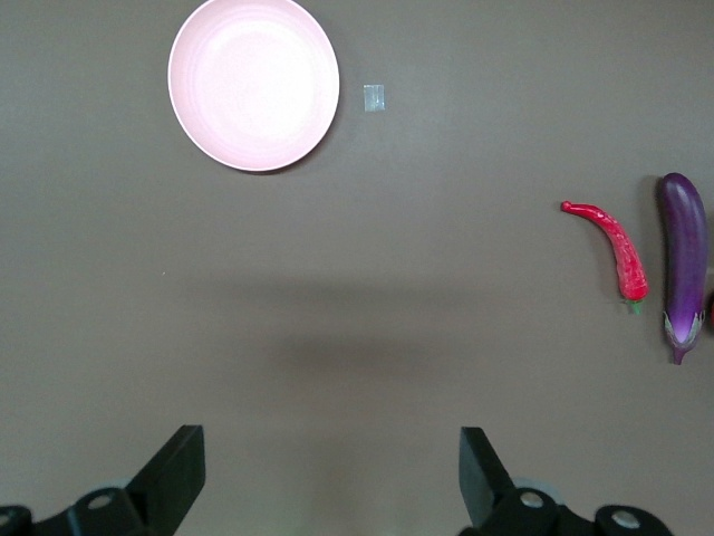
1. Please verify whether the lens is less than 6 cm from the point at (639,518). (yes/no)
No
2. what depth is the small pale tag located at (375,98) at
I'd say 52 cm.
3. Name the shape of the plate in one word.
Round
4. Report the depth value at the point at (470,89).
Around 52 cm.
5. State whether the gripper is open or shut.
It is open
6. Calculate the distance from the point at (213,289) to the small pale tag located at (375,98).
Close to 32 cm.
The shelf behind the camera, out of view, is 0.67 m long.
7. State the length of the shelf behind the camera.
0.67 m
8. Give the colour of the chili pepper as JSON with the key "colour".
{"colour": "red"}
